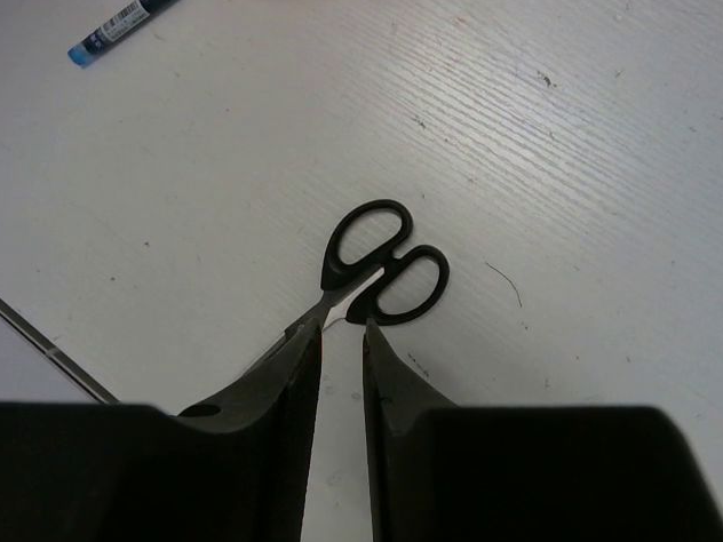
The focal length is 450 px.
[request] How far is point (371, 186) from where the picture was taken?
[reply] Its depth is about 0.237 m.
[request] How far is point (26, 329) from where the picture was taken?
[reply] Its depth is about 0.305 m.
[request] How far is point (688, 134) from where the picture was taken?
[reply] Its depth is about 0.199 m.
